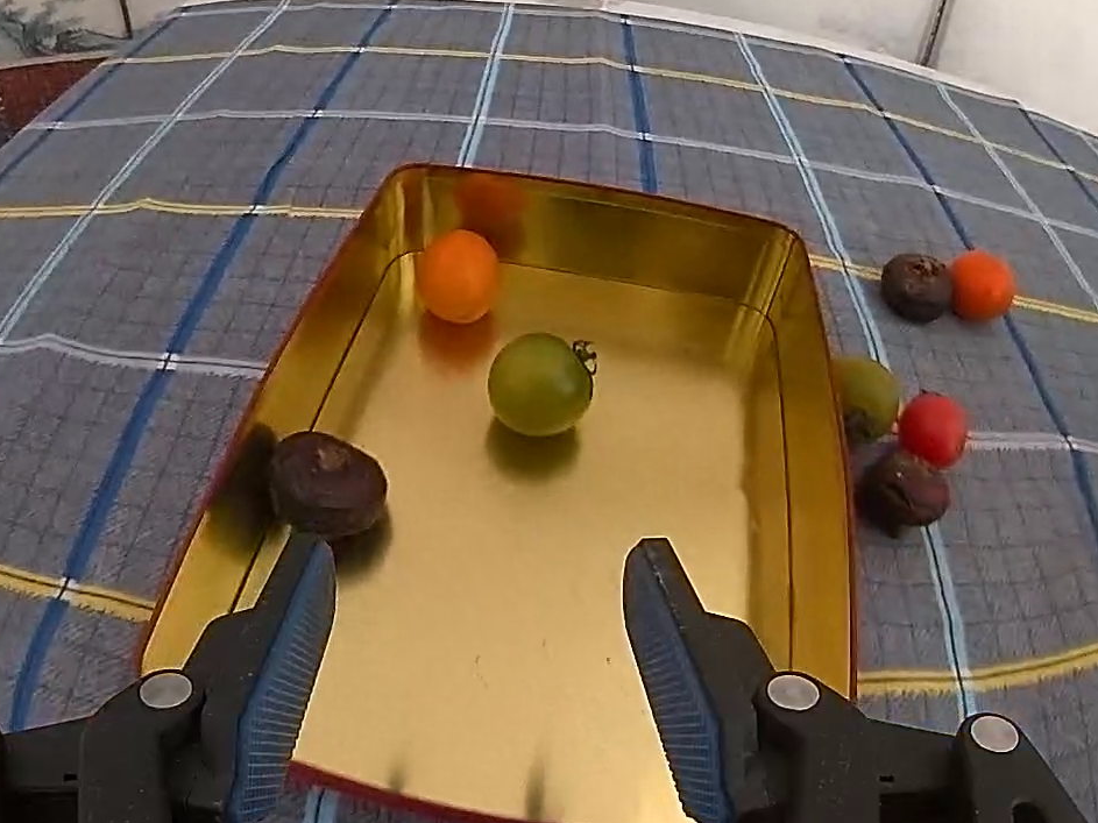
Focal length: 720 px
**Question:** If the green tomato at (539,383) were packed so it is in the same image column as the dark fruit at (326,483), would that mean pushing it left? Return JSON.
**Answer:** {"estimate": "yes"}

**Question:** With pixel rows counted downward from the top edge, which has the smaller row number, the orange fruit at (455,274) or the dark fruit at (326,483)? Return JSON.
**Answer:** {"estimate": "the orange fruit"}

**Question:** For the green tomato at (539,383) to have a smaller x coordinate than the dark fruit at (326,483), which way must the x-axis increase across the image: left or right? Return JSON.
**Answer:** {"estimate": "left"}

